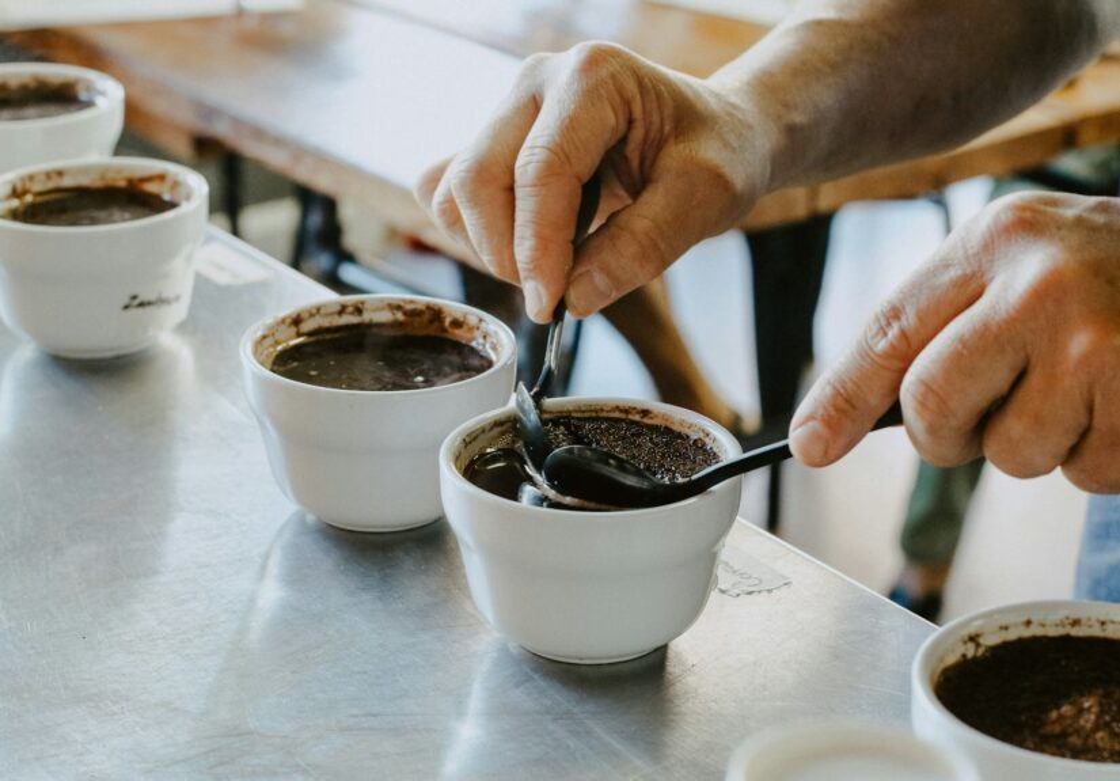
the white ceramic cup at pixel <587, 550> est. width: 8.4 cm
